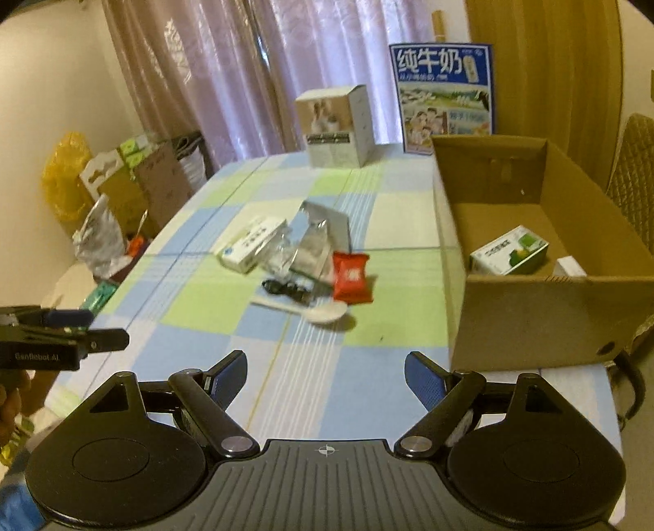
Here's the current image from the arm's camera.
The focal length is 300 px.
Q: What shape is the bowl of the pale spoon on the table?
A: Oval
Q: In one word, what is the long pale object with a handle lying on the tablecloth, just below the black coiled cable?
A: Spoon
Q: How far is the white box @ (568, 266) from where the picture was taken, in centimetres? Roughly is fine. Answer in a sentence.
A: The depth of the white box @ (568, 266) is 28 centimetres.
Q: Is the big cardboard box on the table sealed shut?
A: No, its top is open.
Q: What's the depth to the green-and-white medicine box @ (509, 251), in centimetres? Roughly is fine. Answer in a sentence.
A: The distance from the camera to the green-and-white medicine box @ (509, 251) comes out to 33 centimetres.
